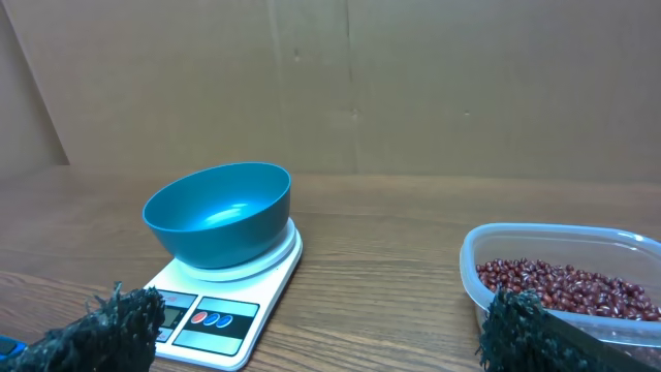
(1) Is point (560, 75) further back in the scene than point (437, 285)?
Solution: Yep.
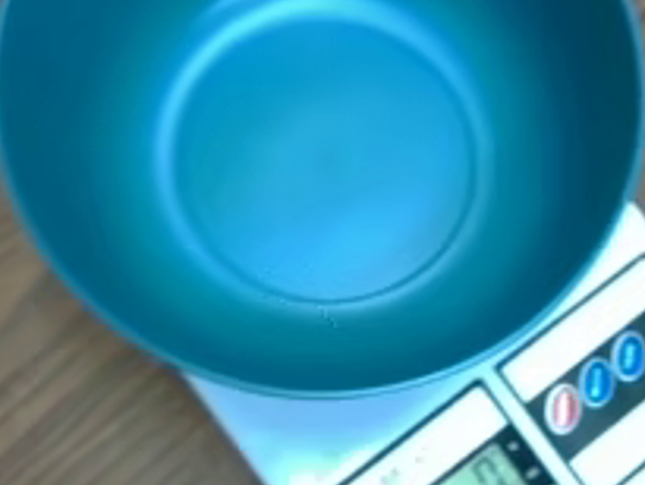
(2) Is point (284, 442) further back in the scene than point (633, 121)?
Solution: Yep.
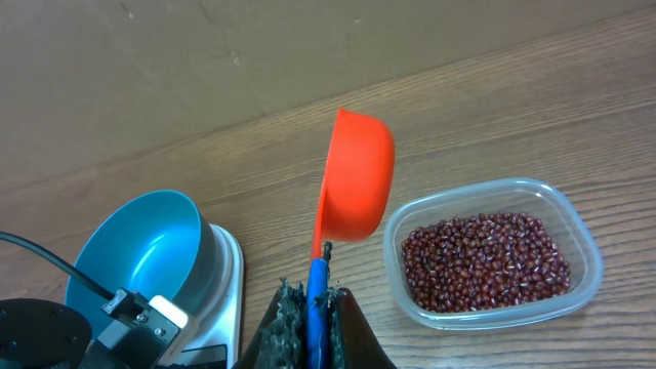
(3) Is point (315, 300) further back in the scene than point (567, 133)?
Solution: Nope.
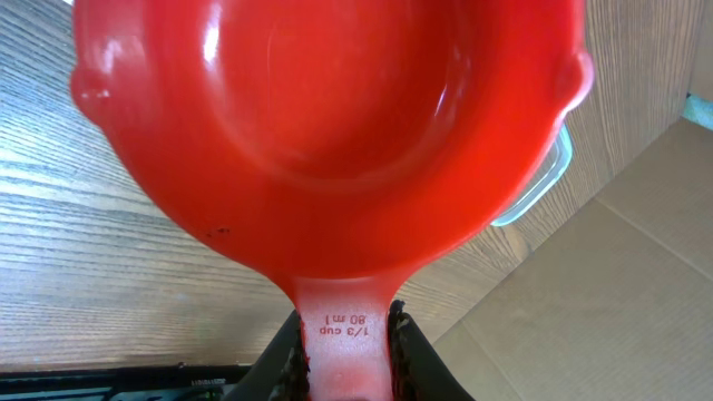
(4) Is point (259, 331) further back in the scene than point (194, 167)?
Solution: Yep.
